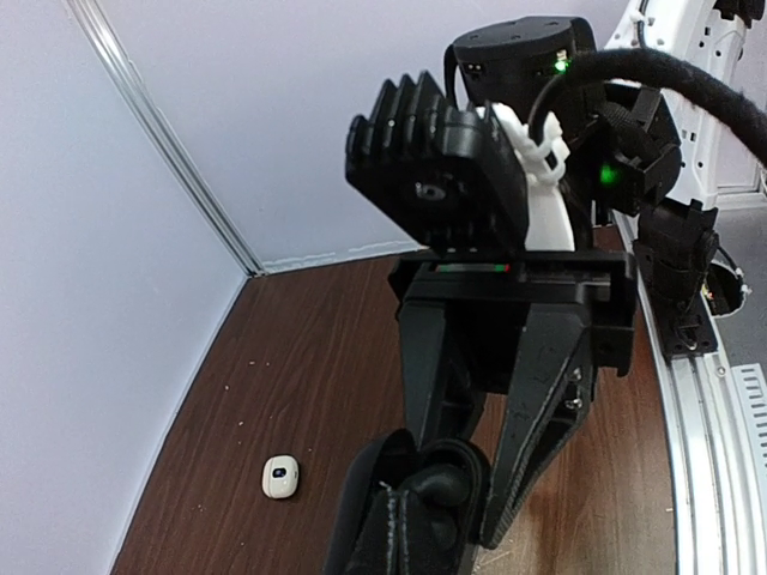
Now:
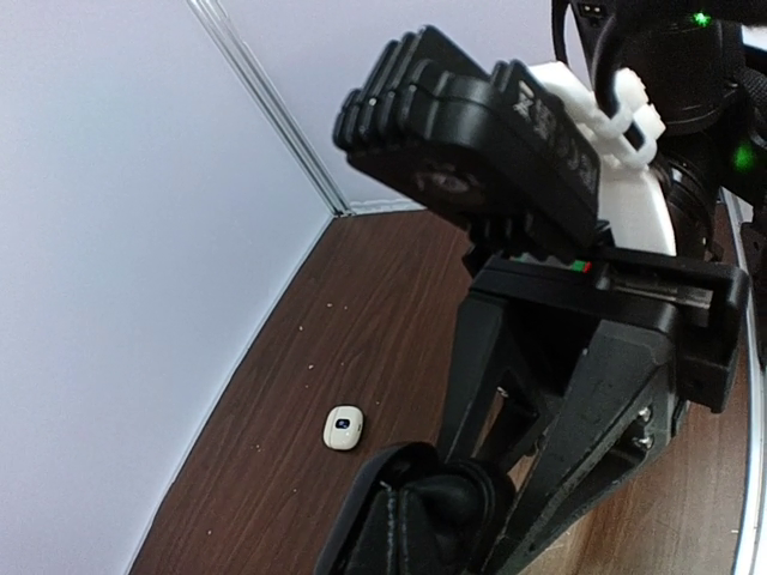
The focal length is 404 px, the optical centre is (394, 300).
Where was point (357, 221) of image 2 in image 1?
[271, 280]
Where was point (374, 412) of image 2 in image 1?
[308, 458]
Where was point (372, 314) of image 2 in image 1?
[294, 367]
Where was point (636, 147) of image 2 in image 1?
moved
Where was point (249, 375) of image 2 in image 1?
[182, 438]
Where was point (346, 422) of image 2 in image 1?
[283, 470]
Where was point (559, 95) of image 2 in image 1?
moved
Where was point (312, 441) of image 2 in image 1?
[251, 494]
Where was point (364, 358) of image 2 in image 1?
[292, 409]
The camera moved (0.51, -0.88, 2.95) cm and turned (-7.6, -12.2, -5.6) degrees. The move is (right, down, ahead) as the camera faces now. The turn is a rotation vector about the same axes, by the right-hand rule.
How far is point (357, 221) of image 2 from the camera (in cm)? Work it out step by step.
Match in image 1: (271, 280)
Lens distortion: small
Without the rotation = (271, 280) rotated by (7.6, 12.2, 5.6) degrees = (364, 220)
Shift in x = 364 - 357 = 7 px, too small to triangulate
Depth ≈ 76.1 cm
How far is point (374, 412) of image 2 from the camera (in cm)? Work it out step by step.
Match in image 1: (308, 458)
Lens distortion: too large to triangulate
Depth ≈ 46.6 cm
